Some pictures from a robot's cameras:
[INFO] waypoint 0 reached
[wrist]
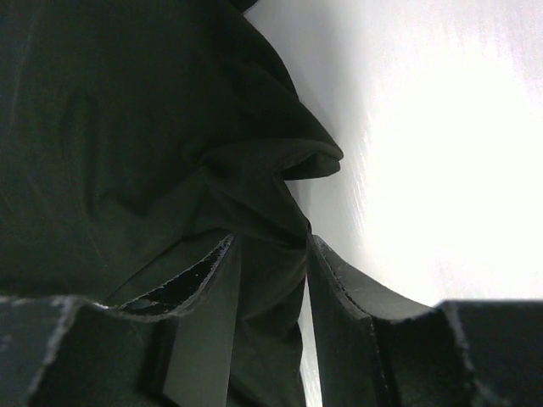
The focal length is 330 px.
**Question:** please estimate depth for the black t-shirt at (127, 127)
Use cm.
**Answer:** 19.7

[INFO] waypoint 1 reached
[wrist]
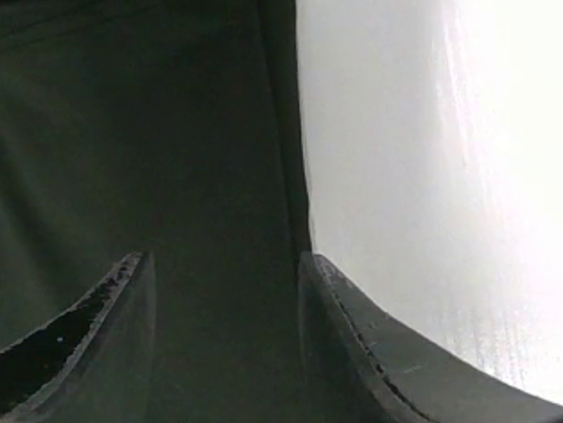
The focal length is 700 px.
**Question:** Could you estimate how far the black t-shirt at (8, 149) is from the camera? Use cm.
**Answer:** 24.0

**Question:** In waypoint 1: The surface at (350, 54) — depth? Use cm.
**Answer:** 20.5

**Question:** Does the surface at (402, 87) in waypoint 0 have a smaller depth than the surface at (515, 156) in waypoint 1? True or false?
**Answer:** True

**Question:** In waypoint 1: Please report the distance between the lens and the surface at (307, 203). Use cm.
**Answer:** 22.6

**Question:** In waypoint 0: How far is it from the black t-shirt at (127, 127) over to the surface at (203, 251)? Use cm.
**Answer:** 8.7

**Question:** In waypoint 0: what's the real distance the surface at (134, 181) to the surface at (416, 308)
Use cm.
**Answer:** 18.4

